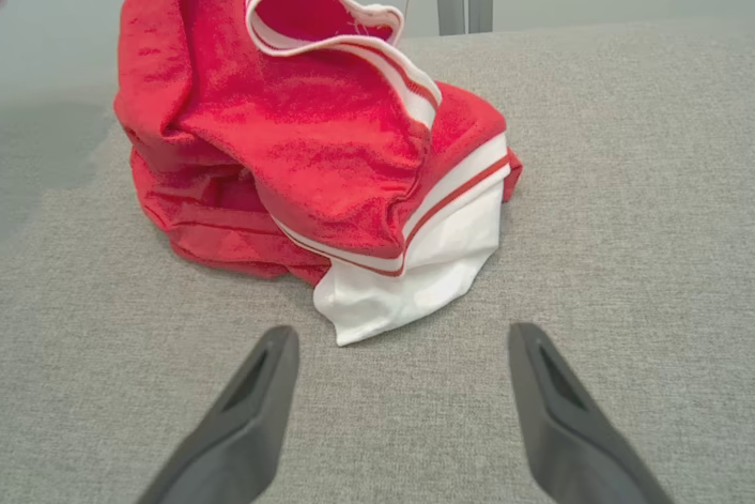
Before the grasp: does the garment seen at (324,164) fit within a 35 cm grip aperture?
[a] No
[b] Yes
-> [b] Yes
